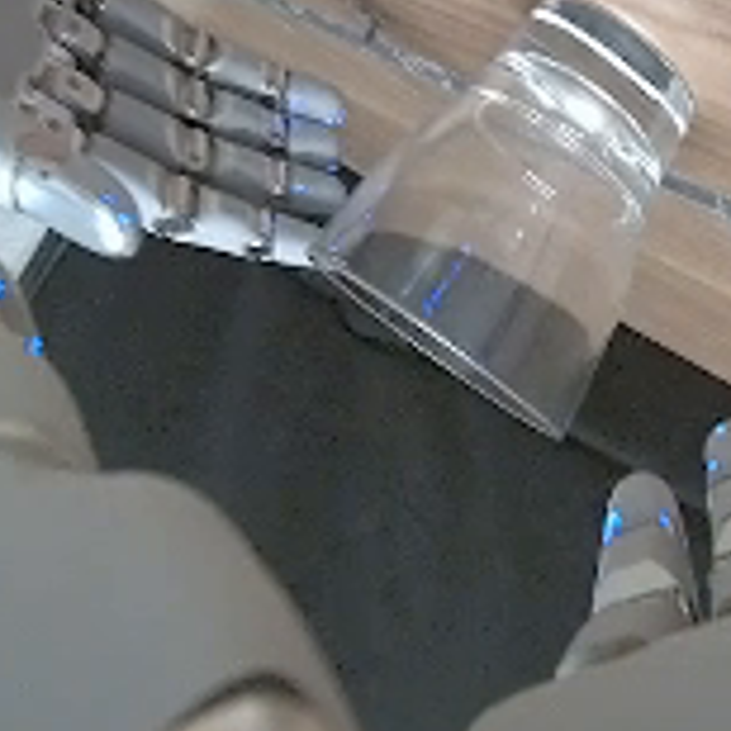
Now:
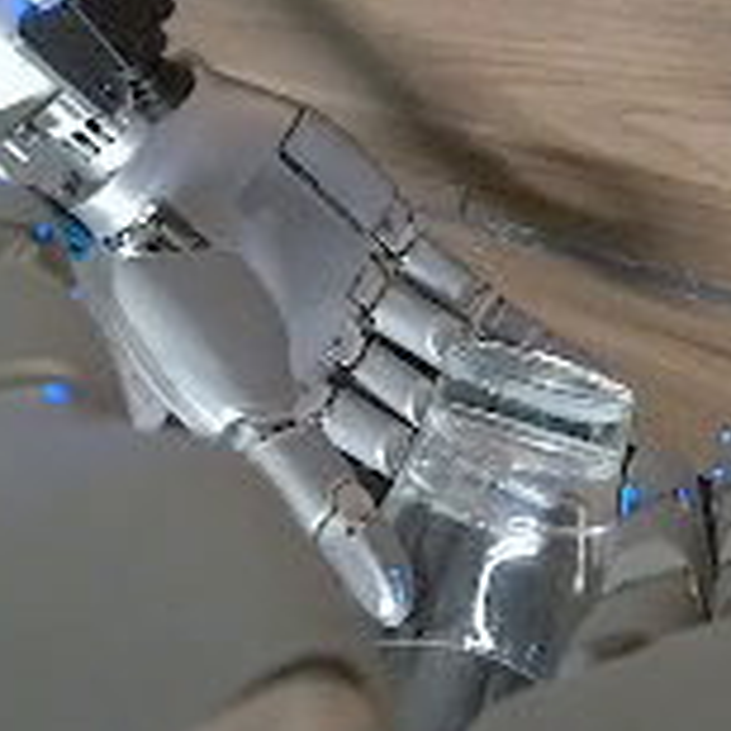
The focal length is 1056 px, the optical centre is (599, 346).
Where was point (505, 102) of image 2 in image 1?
out of view
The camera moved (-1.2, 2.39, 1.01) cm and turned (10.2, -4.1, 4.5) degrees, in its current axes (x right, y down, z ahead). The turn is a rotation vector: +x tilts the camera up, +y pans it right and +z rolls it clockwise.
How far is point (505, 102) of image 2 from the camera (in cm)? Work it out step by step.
Match in image 1: out of view, so can't triangulate
Estimated depth ≈ 38.0 cm
